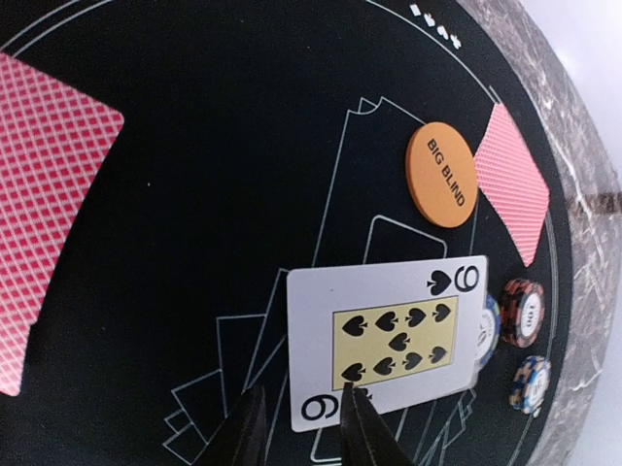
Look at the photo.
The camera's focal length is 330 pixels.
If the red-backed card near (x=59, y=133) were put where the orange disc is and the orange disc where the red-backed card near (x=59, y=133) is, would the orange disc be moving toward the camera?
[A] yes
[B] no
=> [A] yes
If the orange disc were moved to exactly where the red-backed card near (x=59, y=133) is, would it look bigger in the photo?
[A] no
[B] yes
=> [B] yes
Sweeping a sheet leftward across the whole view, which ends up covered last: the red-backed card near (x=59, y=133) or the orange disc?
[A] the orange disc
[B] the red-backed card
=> [B] the red-backed card
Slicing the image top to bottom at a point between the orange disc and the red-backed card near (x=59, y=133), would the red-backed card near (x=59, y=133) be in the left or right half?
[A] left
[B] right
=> [A] left
